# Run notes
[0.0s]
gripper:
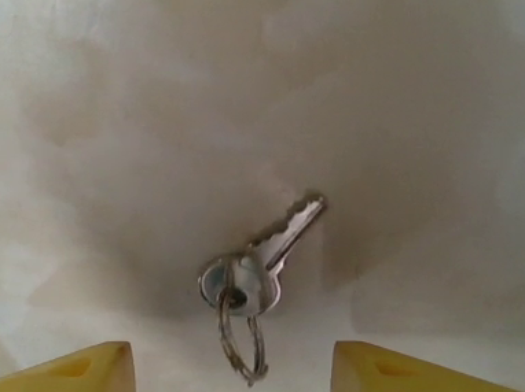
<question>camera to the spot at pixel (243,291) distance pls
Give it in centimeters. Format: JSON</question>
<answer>{"result_cm": 9.4}</answer>
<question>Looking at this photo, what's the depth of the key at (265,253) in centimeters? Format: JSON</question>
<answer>{"result_cm": 8.9}</answer>
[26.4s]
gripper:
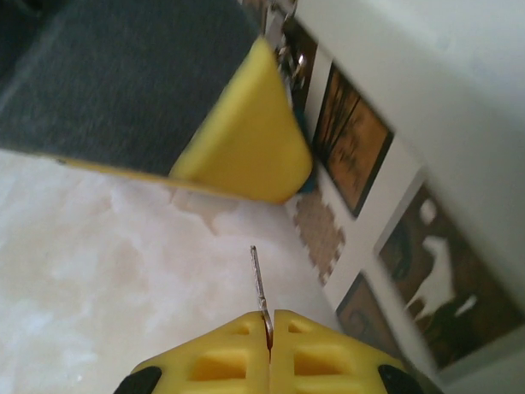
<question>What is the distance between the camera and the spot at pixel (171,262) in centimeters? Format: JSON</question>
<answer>{"result_cm": 16.1}</answer>
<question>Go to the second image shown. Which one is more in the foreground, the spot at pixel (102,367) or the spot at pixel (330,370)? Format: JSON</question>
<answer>{"result": "spot at pixel (330,370)"}</answer>
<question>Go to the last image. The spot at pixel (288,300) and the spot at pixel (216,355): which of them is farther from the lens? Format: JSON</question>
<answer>{"result": "spot at pixel (288,300)"}</answer>
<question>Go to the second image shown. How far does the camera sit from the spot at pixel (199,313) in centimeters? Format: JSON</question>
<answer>{"result_cm": 14.5}</answer>
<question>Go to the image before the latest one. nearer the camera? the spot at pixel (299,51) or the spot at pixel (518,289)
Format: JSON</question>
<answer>{"result": "spot at pixel (299,51)"}</answer>
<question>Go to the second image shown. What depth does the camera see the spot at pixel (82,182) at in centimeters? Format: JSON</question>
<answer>{"result_cm": 19.8}</answer>
